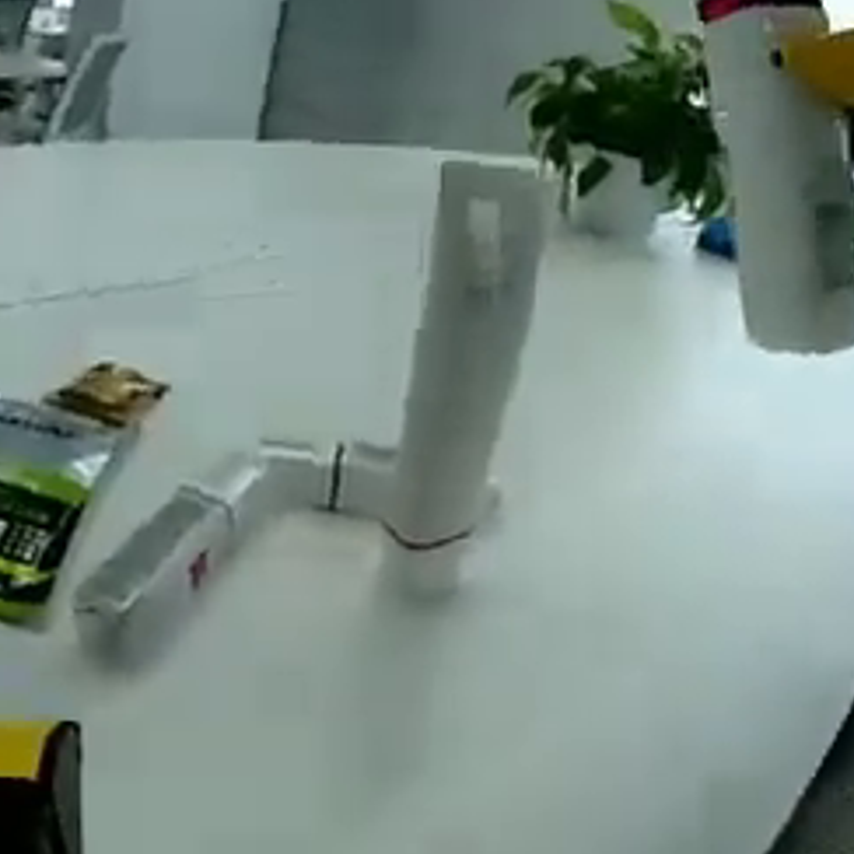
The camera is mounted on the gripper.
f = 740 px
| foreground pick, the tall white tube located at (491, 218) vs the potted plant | The tall white tube. |
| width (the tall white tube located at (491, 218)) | 1.6 in. |
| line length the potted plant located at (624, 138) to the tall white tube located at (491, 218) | 33.1 in. |
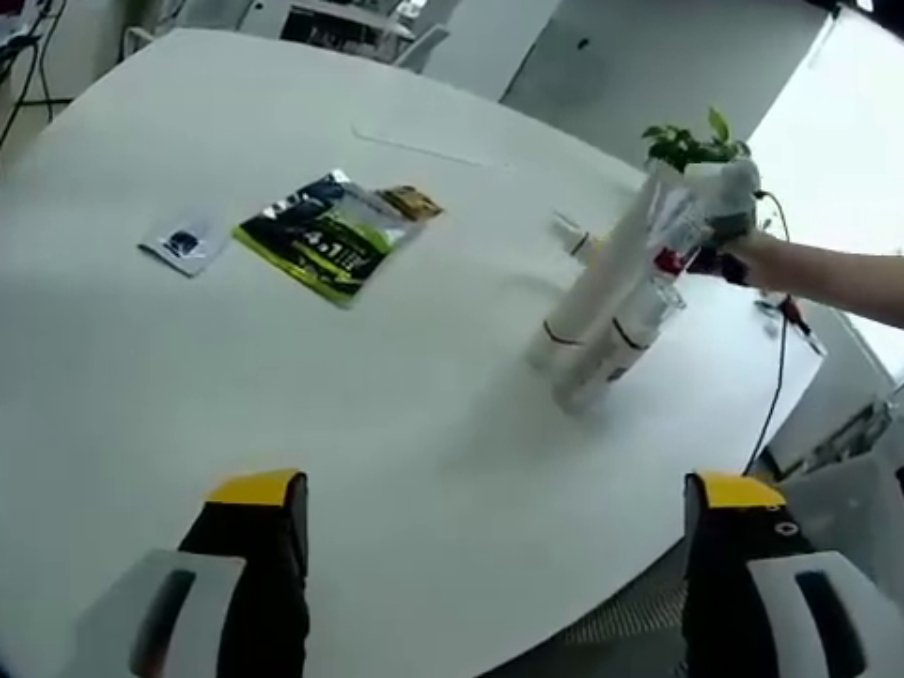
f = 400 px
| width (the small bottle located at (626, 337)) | 1.3 in. |
